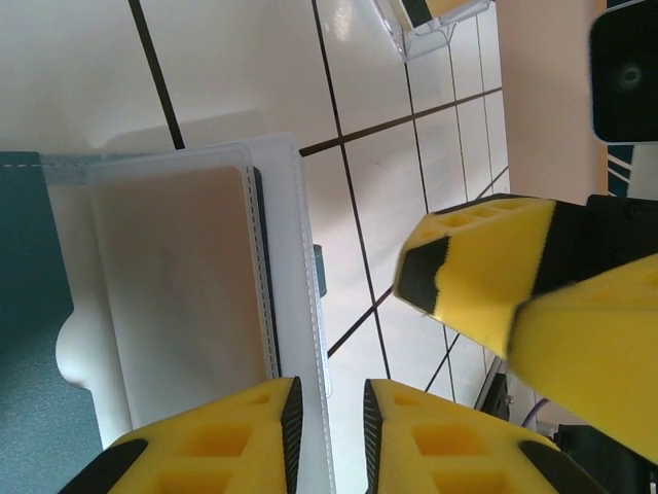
(1) what side of the half-round notch at [70, 355] is the gripper on, horizontally speaking, in this image?
Solution: right
(2) which way from the teal cover at [26, 309] are the jaws in the image, right or left?
Solution: right
(3) Moving forward 1 inch, would the gripper's fingertips stop short of the teal cover at [26, 309]?
Solution: no
